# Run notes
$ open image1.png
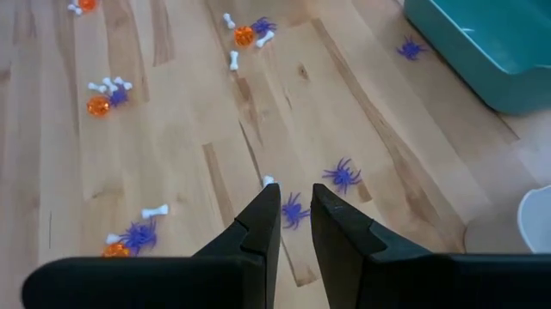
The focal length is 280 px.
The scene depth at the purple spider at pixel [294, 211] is 0.246 m.
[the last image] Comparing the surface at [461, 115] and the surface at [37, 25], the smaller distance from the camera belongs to the surface at [461, 115].
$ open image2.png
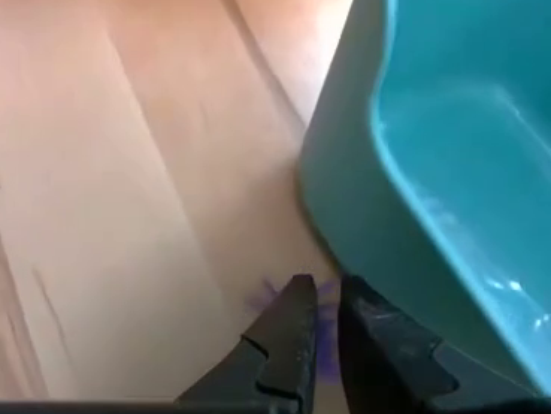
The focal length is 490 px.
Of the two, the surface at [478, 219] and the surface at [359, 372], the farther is the surface at [478, 219].
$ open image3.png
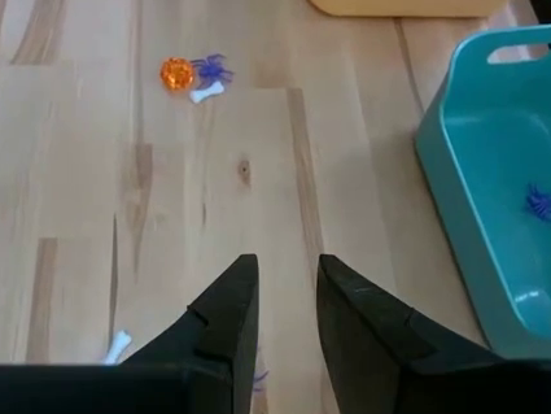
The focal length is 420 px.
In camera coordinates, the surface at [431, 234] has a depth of 0.288 m.
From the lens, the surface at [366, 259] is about 0.274 m away.
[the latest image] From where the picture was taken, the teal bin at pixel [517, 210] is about 0.303 m away.
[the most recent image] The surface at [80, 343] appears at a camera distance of 0.226 m.
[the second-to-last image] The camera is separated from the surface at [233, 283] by 0.127 m.
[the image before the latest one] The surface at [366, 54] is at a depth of 0.091 m.
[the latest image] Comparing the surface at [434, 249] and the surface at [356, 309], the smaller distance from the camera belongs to the surface at [356, 309].
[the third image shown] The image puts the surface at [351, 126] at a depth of 0.311 m.
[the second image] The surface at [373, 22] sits 0.086 m from the camera.
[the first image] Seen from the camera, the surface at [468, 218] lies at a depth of 0.226 m.
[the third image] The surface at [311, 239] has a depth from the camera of 0.273 m.
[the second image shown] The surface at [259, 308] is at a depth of 0.126 m.
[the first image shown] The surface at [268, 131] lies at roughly 0.282 m from the camera.
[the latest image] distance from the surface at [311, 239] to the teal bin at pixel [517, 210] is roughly 0.152 m
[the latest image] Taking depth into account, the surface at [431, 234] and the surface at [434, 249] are 0.011 m apart.
